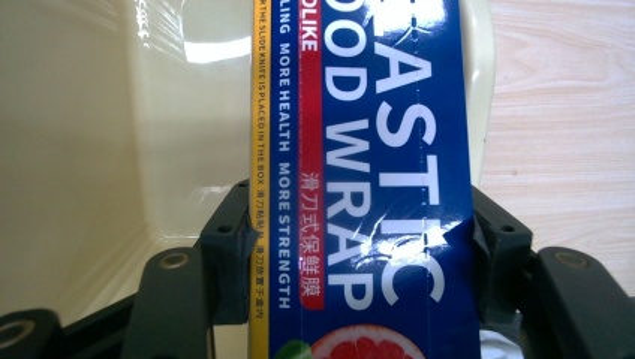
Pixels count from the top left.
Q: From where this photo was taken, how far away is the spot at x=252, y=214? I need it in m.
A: It's roughly 0.079 meters from the lens.
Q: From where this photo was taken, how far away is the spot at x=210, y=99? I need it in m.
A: It's roughly 0.227 meters from the lens.
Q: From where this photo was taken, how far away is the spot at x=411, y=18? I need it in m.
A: It's roughly 0.081 meters from the lens.
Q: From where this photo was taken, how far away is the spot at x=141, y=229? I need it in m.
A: It's roughly 0.229 meters from the lens.
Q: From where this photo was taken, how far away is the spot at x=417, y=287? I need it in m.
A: It's roughly 0.078 meters from the lens.
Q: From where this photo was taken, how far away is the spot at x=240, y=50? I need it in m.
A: It's roughly 0.223 meters from the lens.
